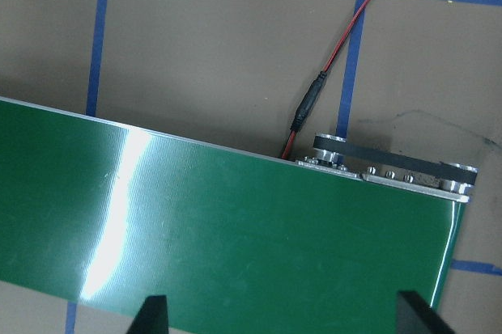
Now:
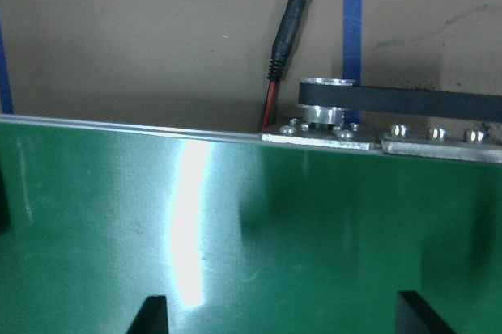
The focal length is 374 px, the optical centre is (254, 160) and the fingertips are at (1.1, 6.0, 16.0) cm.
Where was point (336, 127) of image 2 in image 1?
[333, 164]
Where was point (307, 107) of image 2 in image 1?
[318, 150]
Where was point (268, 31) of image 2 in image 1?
[294, 101]
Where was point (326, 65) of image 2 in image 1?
[327, 127]
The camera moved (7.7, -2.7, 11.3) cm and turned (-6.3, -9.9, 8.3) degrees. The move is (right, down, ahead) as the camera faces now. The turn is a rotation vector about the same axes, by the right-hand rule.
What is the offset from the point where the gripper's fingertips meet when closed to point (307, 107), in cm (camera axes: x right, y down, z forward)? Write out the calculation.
Match in image 1: (318, 150)
Lens distortion: small
Corrected for the turn = (318, 150) rotated by (6.3, 9.9, -8.3) degrees = (383, 93)
Shift in x = 383 - 307 = 76 px
Pixels from centre = 383 - 254 = 129 px
Depth = (focal length × move right - pixels from centre × move ahead) / shift = (374 × 7.7 - 129 × 11.3) / 76 = (2879.8 - 1457.7) / 76 = 1422.1 / 76 = 18.7 cm
Right of the camera = (x - centre x) × depth / focal length = (307 - 254) × 18.7 / 374 = 2.6 cm
Down from the camera = (y - centre y) × depth / focal length = (107 - 160) × 18.7 / 374 = -2.6 cm
Offset = (right, down, depth) - fingertips = (2.6, -2.6, 18.7) - (1.1, 6.0, 16.0) = (1.5, -8.6, 2.7) cm
Between the fingers? no
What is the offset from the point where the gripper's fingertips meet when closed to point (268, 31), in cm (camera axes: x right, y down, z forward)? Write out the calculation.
Match in image 1: (294, 101)
Lens distortion: small
Corrected for the turn = (294, 101) rotated by (6.3, 9.9, -8.3) degrees = (350, 45)
Shift in x = 350 - 268 = 82 px
Pixels from centre = 350 - 254 = 96 px
Depth = (focal length × move right - pixels from centre × move ahead) / shift = (374 × 7.7 - 96 × 11.3) / 82 = (2879.8 - 1084.8) / 82 = 1795 / 82 = 21.9 cm
Right of the camera = (x - centre x) × depth / focal length = (268 - 254) × 21.9 / 374 = 0.8 cm
Down from the camera = (y - centre y) × depth / focal length = (31 - 160) × 21.9 / 374 = -7.6 cm
Offset = (right, down, depth) - fingertips = (0.8, -7.6, 21.9) - (1.1, 6.0, 16.0) = (-0.3, -13.6, 5.9) cm
Between the fingers? no
